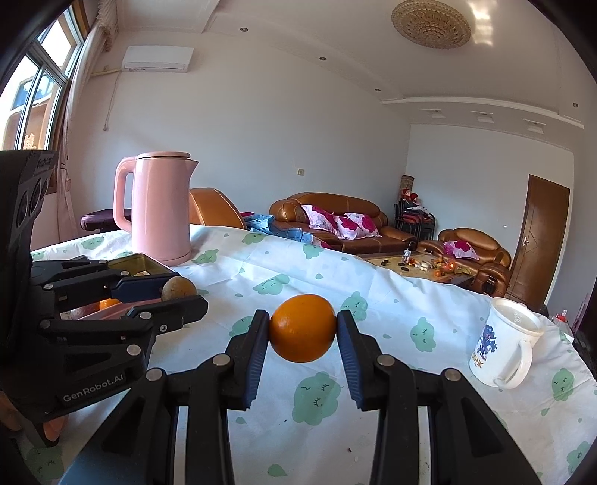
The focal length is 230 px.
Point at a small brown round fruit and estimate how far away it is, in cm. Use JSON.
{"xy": [179, 287], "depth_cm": 13.5}
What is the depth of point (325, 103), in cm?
274.5
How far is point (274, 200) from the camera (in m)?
2.848
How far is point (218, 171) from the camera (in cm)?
233.1
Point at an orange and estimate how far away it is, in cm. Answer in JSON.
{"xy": [303, 324], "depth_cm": 10.8}
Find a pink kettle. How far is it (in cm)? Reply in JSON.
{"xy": [158, 226], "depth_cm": 37.7}
